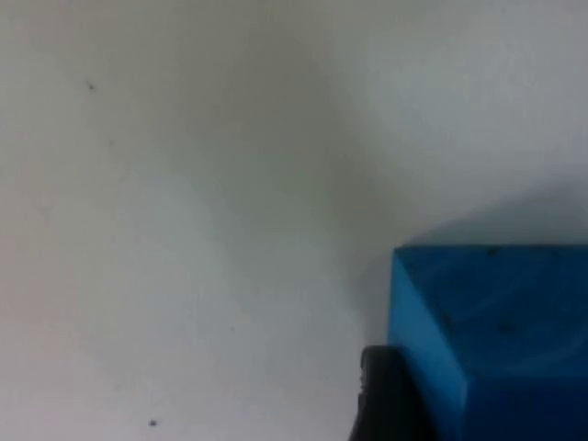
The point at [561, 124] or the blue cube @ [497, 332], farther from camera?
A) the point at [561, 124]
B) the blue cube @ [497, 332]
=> A
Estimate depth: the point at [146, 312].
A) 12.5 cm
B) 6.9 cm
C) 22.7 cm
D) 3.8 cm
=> A
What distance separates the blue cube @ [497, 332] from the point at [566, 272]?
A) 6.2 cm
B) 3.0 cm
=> B
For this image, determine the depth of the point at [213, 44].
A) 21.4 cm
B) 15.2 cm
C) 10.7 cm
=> C
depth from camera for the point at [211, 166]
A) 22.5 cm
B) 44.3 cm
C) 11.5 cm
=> C
